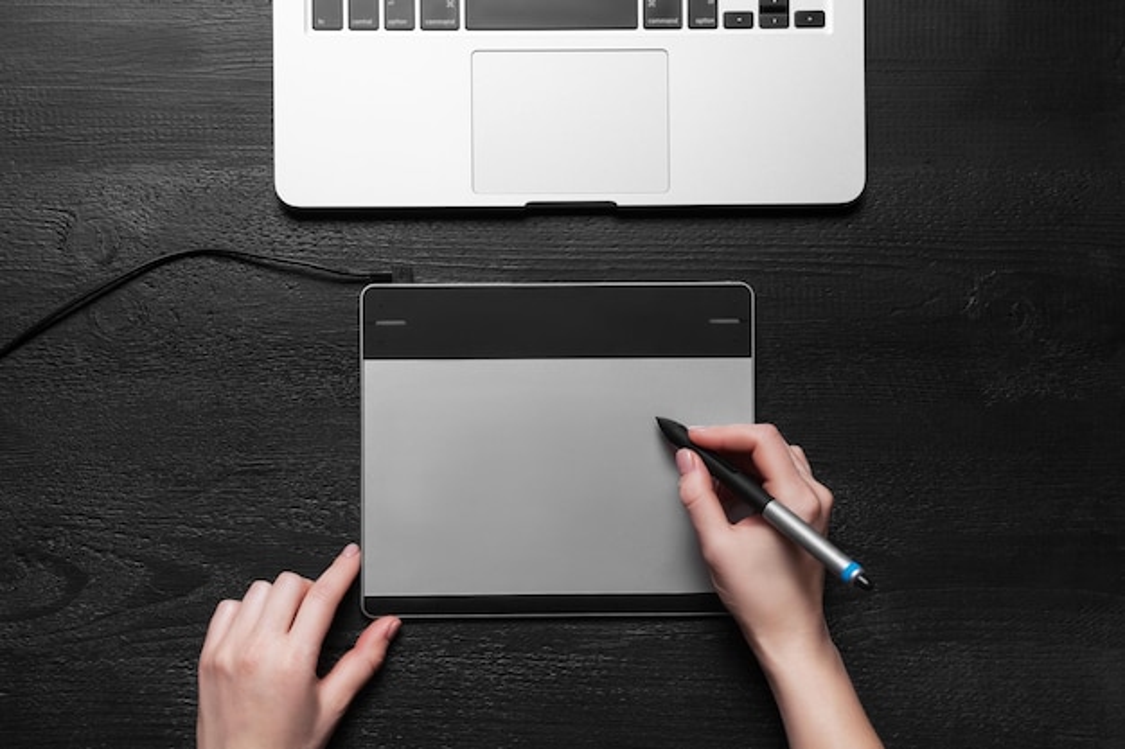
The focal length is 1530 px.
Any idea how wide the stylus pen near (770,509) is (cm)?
1.1cm
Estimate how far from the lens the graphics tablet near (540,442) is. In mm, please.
830mm
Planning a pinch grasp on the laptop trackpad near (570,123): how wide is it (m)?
0.105m
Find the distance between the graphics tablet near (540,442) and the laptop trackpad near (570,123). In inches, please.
6.8in
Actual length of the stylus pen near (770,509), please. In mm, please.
141mm
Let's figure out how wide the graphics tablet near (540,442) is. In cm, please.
20.0cm
